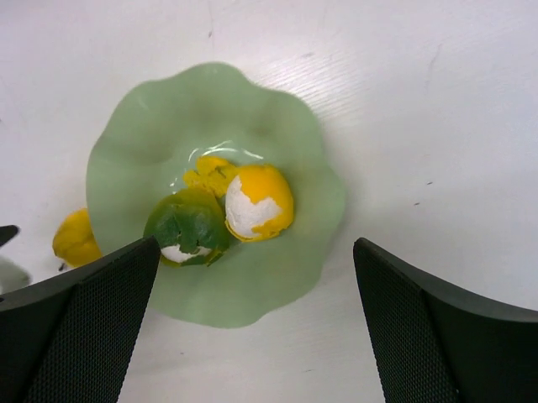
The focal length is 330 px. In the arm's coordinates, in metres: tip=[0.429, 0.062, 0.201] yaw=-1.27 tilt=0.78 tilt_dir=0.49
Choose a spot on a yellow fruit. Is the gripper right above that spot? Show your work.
Yellow fruit: at (76, 247)
Where the gripper would land: (292, 206)
Gap right in the picture ≈ -0.208 m
Gap up in the picture ≈ -0.044 m
Picture right, in the arm's axes = (cos(yaw), sin(yaw)) = (cos(-1.27), sin(-1.27)) = (0.296, -0.955)
Picture up, in the arm's axes = (-sin(yaw), cos(yaw)) = (0.955, 0.296)
Move = gap right * picture right + gap up * picture up = -0.208 * (0.296, -0.955) + (-0.044) * (0.955, 0.296) = (-0.104, 0.186) m
New position = tip + move = (0.429, 0.062) + (-0.104, 0.186) = (0.325, 0.248) m
Length of the move = sqrt((-0.104)^2 + 0.186^2) = 0.213 m
Lined up (within 0.02 m)? 0.213 >= 0.02, so no
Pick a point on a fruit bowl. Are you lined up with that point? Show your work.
Fruit bowl: at (204, 111)
Where the gripper would land: (292, 206)
Gap right in the picture ≈ -0.080 m
Gap up in the picture ≈ 0.083 m
Picture right, in the arm's axes = (cos(yaw), sin(yaw)) = (cos(-1.27), sin(-1.27)) = (0.296, -0.955)
Picture up, in the arm's axes = (-sin(yaw), cos(yaw)) = (0.955, 0.296)
Move = gap right * picture right + gap up * picture up = -0.080 * (0.296, -0.955) + 0.083 * (0.955, 0.296) = (0.056, 0.101) m
New position = tip + move = (0.429, 0.062) + (0.056, 0.101) = (0.485, 0.163) m
Length of the move = sqrt(0.056^2 + 0.101^2) = 0.115 m
Lined up (within 0.02 m)? 0.115 >= 0.02, so no
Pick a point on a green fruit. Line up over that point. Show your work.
Green fruit: at (187, 218)
Where the gripper would land: (292, 206)
Gap right in the picture ≈ -0.091 m
Gap up in the picture ≈ -0.011 m
Picture right, in the arm's axes = (cos(yaw), sin(yaw)) = (cos(-1.27), sin(-1.27)) = (0.296, -0.955)
Picture up, in the arm's axes = (-sin(yaw), cos(yaw)) = (0.955, 0.296)
Move = gap right * picture right + gap up * picture up = -0.091 * (0.296, -0.955) + (-0.011) * (0.955, 0.296) = (-0.037, 0.084) m
New position = tip + move = (0.429, 0.062) + (-0.037, 0.084) = (0.392, 0.146) m
Length of the move = sqrt((-0.037)^2 + 0.084^2) = 0.092 m
Lined up already (within 0.02 m)? 0.092 >= 0.02, so no
